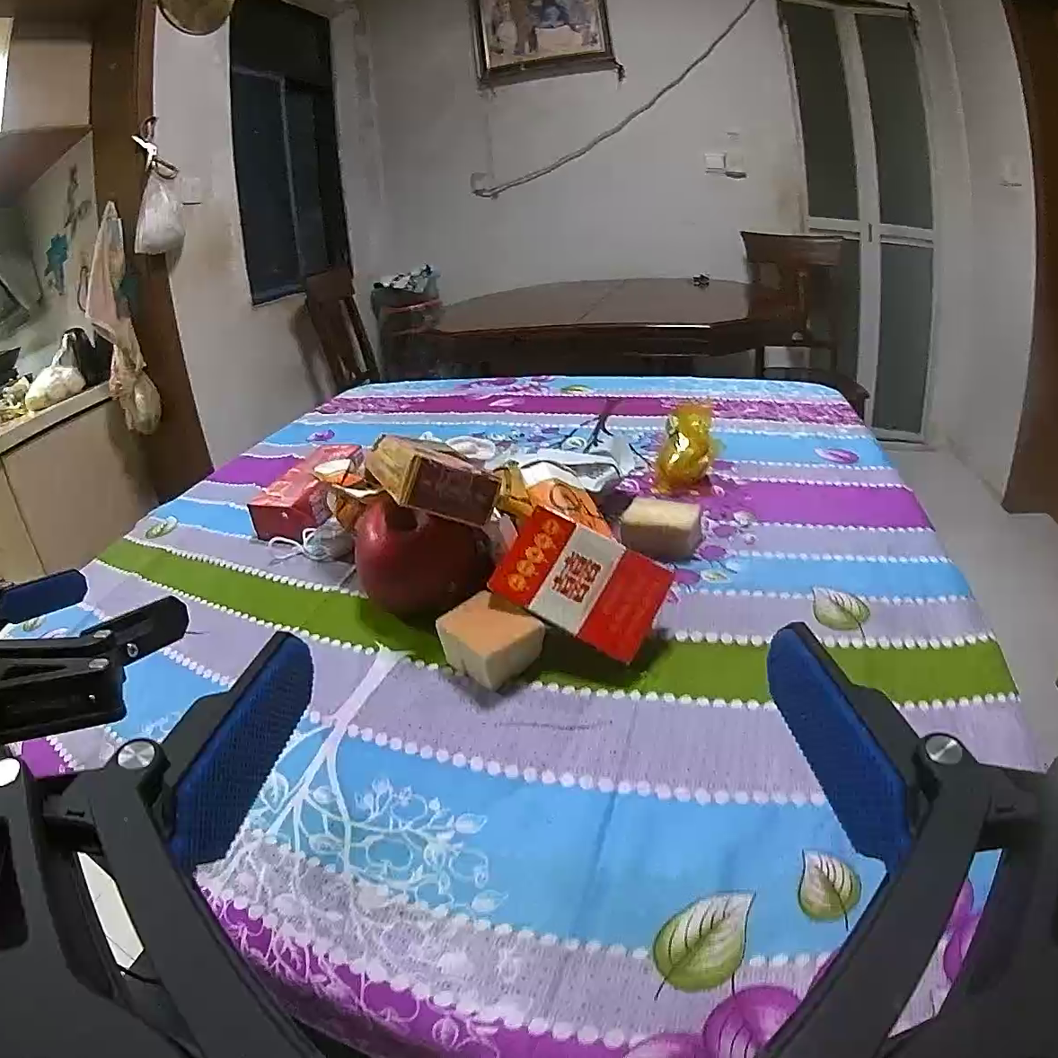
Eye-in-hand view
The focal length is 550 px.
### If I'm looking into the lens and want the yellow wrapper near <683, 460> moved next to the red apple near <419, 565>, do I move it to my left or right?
right

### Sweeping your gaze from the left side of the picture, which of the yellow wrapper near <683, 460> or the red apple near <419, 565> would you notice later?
the yellow wrapper

